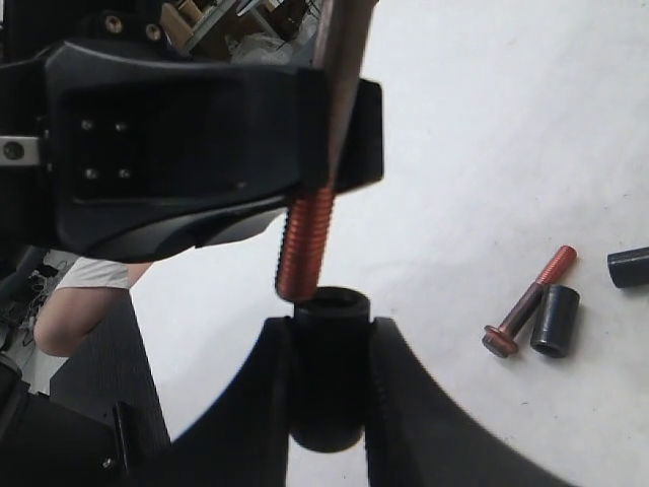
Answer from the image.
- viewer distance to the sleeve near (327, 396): 0.103 meters.
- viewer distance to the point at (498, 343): 0.270 meters.
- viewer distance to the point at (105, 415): 0.500 meters.
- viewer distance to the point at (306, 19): 2.579 meters.
